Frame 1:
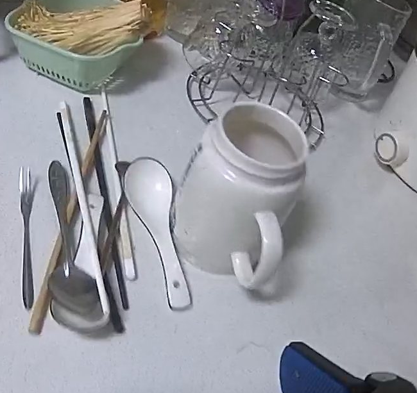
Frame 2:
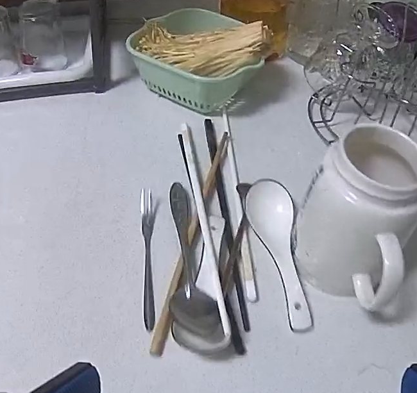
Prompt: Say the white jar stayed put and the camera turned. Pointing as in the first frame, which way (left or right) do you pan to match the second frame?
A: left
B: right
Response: A

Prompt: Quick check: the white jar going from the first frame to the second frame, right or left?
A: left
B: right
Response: B

